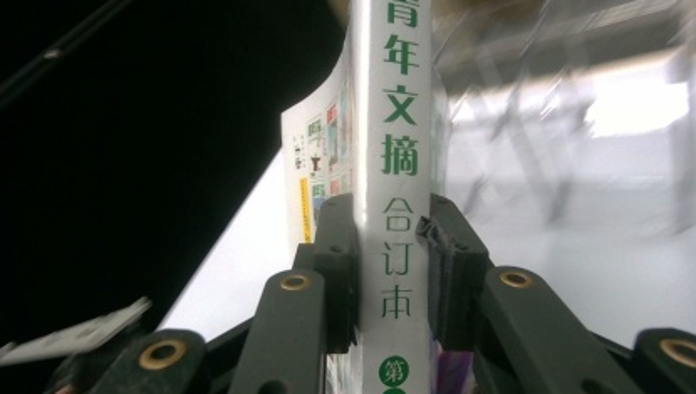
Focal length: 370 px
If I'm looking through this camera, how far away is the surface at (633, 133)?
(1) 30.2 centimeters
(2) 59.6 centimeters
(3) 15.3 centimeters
(1) 30.2 centimeters
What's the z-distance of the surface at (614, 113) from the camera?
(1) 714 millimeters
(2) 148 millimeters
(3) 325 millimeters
(3) 325 millimeters
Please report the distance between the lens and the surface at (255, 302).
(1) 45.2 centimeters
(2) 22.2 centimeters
(1) 45.2 centimeters
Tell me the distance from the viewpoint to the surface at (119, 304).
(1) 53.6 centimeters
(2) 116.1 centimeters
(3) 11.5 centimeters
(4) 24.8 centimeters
(2) 116.1 centimeters
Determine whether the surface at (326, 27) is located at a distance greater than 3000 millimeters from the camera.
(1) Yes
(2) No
(2) No
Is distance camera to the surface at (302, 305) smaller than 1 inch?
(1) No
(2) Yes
(1) No
